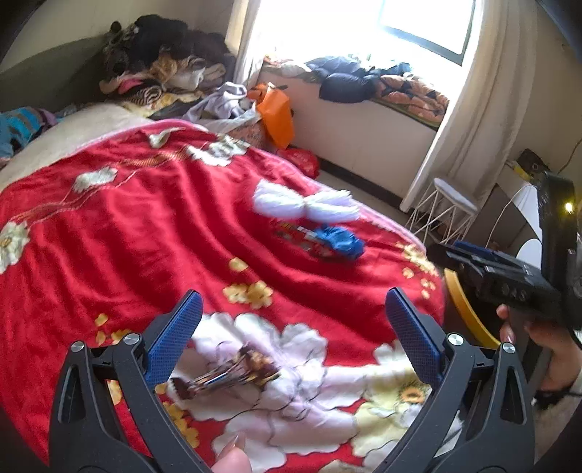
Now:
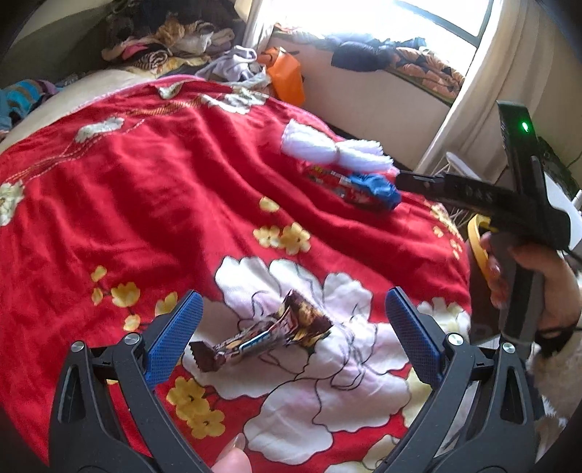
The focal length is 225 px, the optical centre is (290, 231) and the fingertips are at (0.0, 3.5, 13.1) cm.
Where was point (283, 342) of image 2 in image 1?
[239, 381]
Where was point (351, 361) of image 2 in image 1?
[297, 398]
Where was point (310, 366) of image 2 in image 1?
[262, 400]
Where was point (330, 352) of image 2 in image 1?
[279, 391]
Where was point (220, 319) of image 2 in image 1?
[193, 361]
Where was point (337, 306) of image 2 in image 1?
[293, 352]
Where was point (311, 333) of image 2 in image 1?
[261, 376]
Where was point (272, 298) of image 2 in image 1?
[234, 346]
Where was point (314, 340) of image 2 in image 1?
[264, 380]
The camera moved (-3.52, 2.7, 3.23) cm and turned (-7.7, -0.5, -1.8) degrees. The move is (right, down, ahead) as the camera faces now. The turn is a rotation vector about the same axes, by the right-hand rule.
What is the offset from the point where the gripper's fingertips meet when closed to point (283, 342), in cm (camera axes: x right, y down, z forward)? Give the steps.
Match in image 1: (239, 381)
Lens distortion: too large to triangulate
Depth ≈ 11.6 cm
Right of the camera ≈ -0.4 cm
Down from the camera ≈ 6.2 cm
From the fingertips = (right, down, depth) − fingertips = (-0.4, 6.2, 11.6) − (0.0, 3.5, 13.1) = (-0.4, 2.7, -1.5) cm
Between the fingers? no
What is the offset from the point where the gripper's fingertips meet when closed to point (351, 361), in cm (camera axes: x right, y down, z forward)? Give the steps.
Match in image 1: (297, 398)
Lens distortion: too large to triangulate
Depth ≈ 12.1 cm
Right of the camera ≈ 3.8 cm
Down from the camera ≈ 8.1 cm
From the fingertips = (right, down, depth) − fingertips = (3.8, 8.1, 12.1) − (0.0, 3.5, 13.1) = (3.8, 4.6, -1.0) cm
Between the fingers? no
